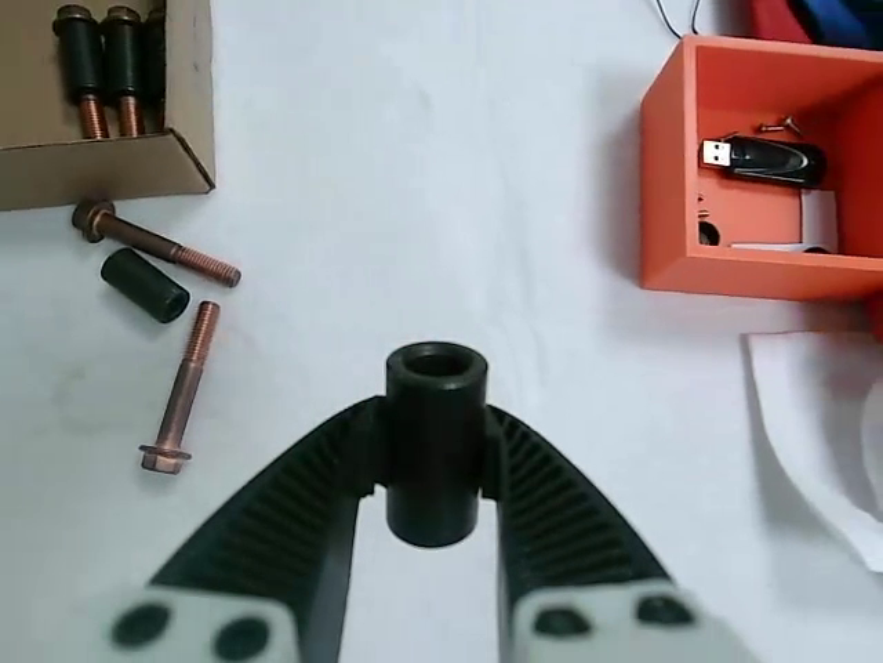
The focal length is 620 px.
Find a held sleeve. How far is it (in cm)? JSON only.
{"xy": [436, 402], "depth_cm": 12.4}
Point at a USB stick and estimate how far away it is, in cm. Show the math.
Location: (760, 158)
Endpoints: (760, 180), (765, 140)
Span in the image = √((765 - 760)² + (180 - 140)²) = 40 px
Physical span ≈ 1.9 cm
Distance from the camera = focal length × physical span / span in the image = 620 × 1.9 / 40 = 29.4 cm
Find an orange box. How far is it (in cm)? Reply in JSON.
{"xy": [745, 270], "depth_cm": 26.2}
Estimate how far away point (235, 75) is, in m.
0.309
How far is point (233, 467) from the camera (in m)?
0.270
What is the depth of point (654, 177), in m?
0.290
